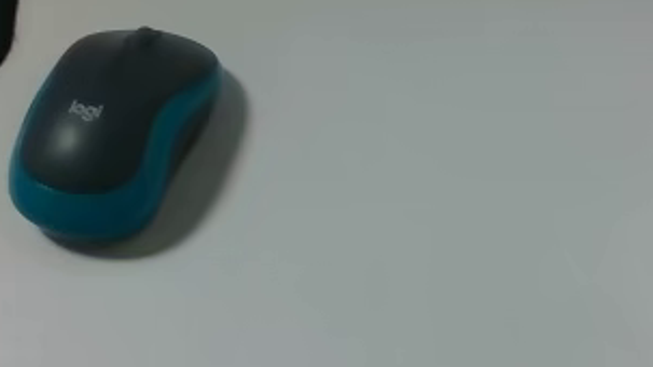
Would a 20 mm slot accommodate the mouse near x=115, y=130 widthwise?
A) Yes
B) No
B

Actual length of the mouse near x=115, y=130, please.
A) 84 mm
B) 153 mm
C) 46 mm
A

